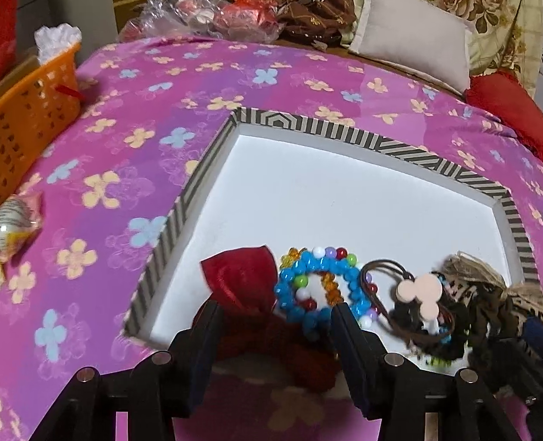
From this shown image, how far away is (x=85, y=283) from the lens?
0.171 meters

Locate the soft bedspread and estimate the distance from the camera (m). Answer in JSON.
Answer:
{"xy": [193, 85], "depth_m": 0.364}

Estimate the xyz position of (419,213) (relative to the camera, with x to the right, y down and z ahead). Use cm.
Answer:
(14.4, -1.0, 23.2)

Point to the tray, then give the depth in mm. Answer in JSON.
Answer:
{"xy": [365, 141], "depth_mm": 249}

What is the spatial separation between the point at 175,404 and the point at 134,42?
2.451ft

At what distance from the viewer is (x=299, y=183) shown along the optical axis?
9.45 inches

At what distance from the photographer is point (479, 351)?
0.142 meters

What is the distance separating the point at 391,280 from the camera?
0.189 m

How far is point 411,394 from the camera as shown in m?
0.055

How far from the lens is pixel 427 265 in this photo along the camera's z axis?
0.652 ft

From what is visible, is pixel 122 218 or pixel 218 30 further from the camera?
pixel 218 30

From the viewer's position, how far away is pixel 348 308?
0.109 metres

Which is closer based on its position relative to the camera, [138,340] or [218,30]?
[138,340]

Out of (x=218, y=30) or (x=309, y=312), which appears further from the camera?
(x=218, y=30)

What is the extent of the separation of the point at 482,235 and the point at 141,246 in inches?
13.35

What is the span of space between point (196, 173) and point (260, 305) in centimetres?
11.0

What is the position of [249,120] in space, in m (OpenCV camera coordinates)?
(-0.023, -0.104, 0.261)

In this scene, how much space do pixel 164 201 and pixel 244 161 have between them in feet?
0.279

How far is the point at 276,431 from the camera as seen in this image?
12.4 centimetres
